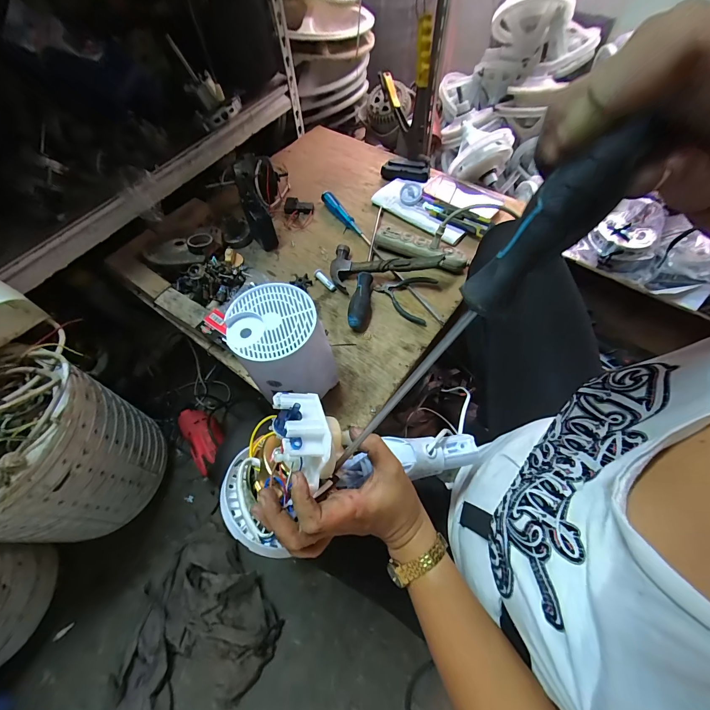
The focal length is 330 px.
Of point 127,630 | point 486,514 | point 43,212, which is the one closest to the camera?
point 486,514

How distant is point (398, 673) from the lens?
0.609 m

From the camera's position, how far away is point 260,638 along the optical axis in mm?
605

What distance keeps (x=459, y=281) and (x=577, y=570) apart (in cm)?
49.9

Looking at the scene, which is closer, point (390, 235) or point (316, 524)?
point (316, 524)

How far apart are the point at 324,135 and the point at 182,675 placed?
1200mm

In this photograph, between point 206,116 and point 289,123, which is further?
point 289,123

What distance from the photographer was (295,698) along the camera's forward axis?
0.603 m

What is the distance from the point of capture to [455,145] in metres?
0.831

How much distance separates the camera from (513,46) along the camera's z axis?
2.558 ft

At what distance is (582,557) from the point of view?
194mm

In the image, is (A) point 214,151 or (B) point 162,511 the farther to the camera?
(B) point 162,511

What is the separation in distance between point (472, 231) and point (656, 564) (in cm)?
61.7

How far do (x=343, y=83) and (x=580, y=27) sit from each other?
56.7 centimetres

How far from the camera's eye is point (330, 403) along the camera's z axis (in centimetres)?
51.2

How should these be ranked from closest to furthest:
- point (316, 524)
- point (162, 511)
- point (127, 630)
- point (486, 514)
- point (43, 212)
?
1. point (316, 524)
2. point (486, 514)
3. point (43, 212)
4. point (127, 630)
5. point (162, 511)

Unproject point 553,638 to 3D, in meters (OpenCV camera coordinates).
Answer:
(0.111, 0.159, 0.189)

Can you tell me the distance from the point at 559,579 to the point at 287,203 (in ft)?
2.468

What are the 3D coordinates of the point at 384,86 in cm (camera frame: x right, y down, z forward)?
(7.2, -65.8, 79.6)

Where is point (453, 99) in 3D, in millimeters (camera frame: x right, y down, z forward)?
(266, -696, 887)

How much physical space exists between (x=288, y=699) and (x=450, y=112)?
1.391 meters

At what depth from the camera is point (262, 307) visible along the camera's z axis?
0.403 meters

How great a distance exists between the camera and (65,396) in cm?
49.2
